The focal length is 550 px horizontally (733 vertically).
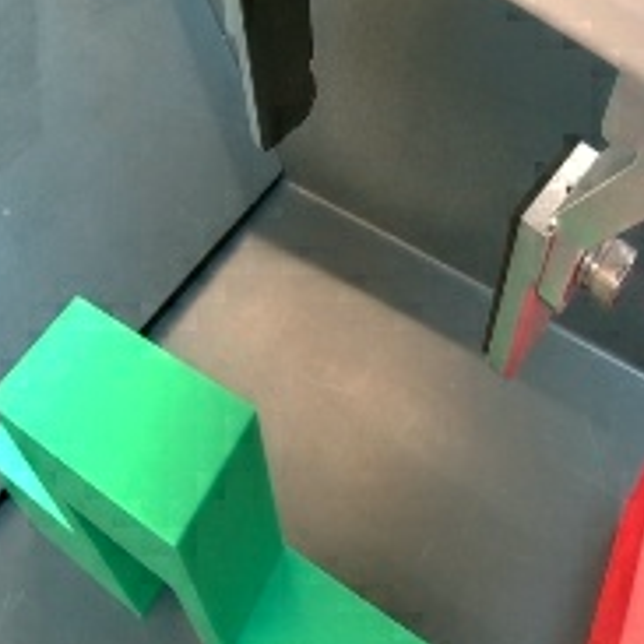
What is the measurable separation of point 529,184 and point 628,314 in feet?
0.208

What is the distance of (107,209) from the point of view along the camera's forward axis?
0.273 m

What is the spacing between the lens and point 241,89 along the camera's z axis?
0.322m

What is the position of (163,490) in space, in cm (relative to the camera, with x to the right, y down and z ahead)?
(-3.5, 2.8, 12.2)

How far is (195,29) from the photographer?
313mm

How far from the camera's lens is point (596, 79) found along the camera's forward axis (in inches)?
8.44

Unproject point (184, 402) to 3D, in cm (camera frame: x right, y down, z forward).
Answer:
(-3.3, 1.5, 13.4)

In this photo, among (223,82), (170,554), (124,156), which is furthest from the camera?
(223,82)

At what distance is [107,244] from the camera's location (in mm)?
270

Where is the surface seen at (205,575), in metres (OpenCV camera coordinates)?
(-0.027, 0.045, 0.131)

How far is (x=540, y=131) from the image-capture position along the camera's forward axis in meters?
0.236

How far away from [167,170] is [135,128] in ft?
0.071

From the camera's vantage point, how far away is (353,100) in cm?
28.7

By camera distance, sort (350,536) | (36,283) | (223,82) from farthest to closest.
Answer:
(223,82)
(36,283)
(350,536)

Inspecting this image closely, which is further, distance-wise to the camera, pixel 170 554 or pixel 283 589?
pixel 283 589

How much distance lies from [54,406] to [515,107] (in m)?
0.202

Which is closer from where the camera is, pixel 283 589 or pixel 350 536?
pixel 283 589

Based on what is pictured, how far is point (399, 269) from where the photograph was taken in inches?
11.44

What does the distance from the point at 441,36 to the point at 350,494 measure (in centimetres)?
15.8

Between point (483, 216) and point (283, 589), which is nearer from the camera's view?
point (283, 589)

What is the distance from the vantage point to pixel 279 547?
0.166 m

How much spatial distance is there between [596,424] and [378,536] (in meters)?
0.105

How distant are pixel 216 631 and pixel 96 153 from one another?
197mm
